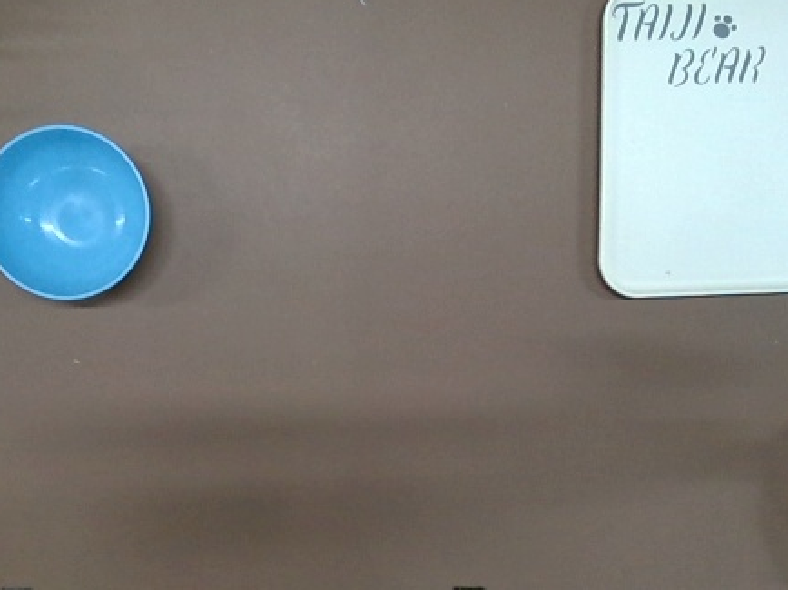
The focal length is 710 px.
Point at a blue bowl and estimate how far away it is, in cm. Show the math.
Location: (64, 211)
Opposite edges: (63, 126), (63, 298)
Apparent span = 298 - 126 = 172 px
Real span ≈ 13.5 cm
Depth = focal length * real span / apparent span = 710 * 13.5 / 172 = 55.7 cm
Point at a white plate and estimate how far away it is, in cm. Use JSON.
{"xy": [734, 75], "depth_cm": 59.2}
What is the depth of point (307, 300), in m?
0.607
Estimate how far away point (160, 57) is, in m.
0.581
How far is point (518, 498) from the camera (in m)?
0.631
